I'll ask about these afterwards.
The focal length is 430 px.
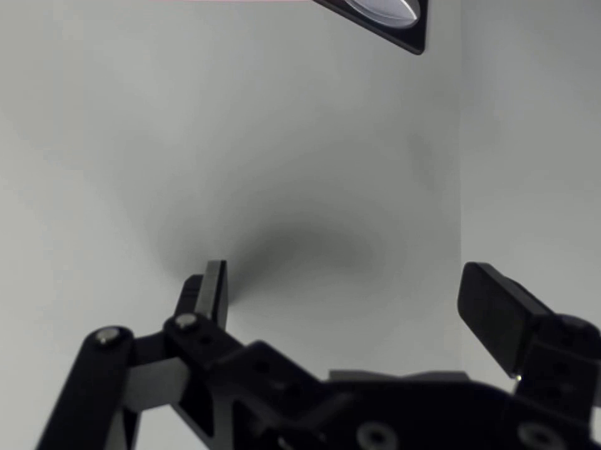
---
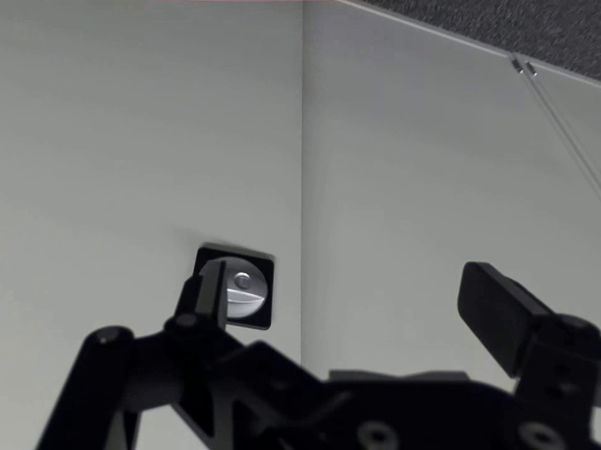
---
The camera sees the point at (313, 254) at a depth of 56.2 cm.
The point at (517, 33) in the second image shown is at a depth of 128.8 cm.
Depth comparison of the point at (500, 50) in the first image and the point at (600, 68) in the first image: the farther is the point at (600, 68) in the first image.
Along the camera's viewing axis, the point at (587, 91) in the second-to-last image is 53.6 cm out.
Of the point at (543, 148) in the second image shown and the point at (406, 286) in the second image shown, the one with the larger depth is the point at (543, 148) in the second image shown.
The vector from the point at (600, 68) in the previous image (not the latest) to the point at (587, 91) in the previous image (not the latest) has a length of 8.4 cm.
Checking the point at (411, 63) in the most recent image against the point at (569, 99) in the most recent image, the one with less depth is the point at (411, 63) in the most recent image.
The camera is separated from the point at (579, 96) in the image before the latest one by 52.2 cm.
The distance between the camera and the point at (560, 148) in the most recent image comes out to 100.4 cm.
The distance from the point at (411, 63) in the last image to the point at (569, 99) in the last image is 49.2 cm.
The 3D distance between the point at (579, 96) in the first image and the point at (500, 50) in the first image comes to 11.9 cm.
